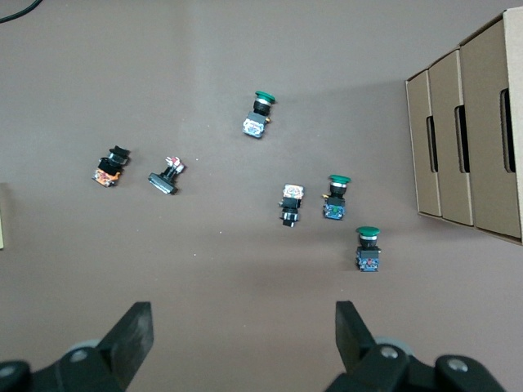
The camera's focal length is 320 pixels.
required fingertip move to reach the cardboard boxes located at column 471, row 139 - 27.7 cm right, 10.6 cm up, 24.6 cm forward
